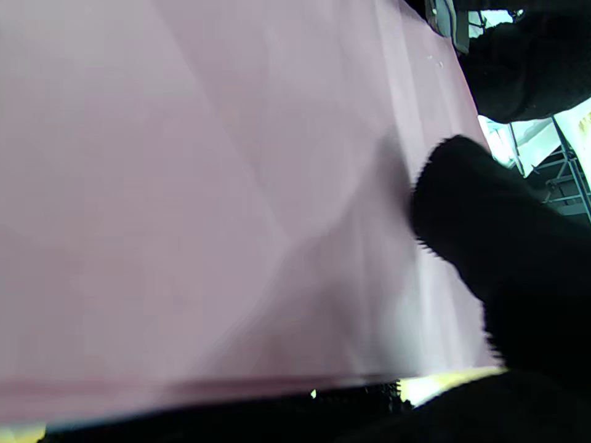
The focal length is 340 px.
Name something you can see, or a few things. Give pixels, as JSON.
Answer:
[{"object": "document", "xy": [144, 203]}]

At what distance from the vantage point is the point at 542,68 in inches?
6.73

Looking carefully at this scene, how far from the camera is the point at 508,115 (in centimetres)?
19.0

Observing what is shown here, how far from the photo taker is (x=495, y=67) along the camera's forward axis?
0.179 m

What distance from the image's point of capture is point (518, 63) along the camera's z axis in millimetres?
174

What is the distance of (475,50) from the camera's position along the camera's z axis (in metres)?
0.184

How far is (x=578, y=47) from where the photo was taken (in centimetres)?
16.0
